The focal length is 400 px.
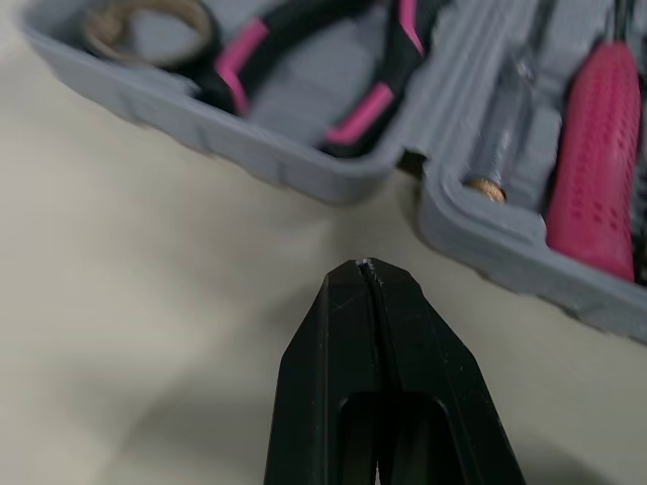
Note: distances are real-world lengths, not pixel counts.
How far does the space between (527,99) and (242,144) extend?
100mm

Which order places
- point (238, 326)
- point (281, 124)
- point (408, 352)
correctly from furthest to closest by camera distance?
point (281, 124), point (238, 326), point (408, 352)

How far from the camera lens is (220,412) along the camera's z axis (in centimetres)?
9.0

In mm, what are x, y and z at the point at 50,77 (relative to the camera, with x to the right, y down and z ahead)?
(-91, -55, 131)

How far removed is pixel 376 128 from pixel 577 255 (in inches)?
2.50

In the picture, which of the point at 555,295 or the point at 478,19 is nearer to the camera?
the point at 555,295

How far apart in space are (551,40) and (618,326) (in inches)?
4.19

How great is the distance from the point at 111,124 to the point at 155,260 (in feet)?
0.163

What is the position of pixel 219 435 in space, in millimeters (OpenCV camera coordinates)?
(-23, 43, 88)

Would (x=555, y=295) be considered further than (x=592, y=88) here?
No

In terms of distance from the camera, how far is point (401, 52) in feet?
0.433

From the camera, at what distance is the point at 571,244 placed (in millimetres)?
102

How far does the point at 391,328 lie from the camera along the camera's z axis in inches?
2.60

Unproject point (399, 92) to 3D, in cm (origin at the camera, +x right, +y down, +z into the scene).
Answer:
(2.4, -4.7, 12.4)

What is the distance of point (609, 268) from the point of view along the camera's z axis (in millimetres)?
100

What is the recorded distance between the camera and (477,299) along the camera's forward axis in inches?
4.31

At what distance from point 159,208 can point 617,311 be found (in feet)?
0.402

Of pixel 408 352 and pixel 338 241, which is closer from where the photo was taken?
pixel 408 352

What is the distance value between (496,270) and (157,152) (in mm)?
104

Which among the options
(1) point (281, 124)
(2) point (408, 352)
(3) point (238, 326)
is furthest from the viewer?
(1) point (281, 124)

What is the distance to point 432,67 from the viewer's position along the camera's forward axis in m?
0.129

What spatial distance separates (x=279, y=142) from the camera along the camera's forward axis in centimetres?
10.7

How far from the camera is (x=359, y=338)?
64 millimetres
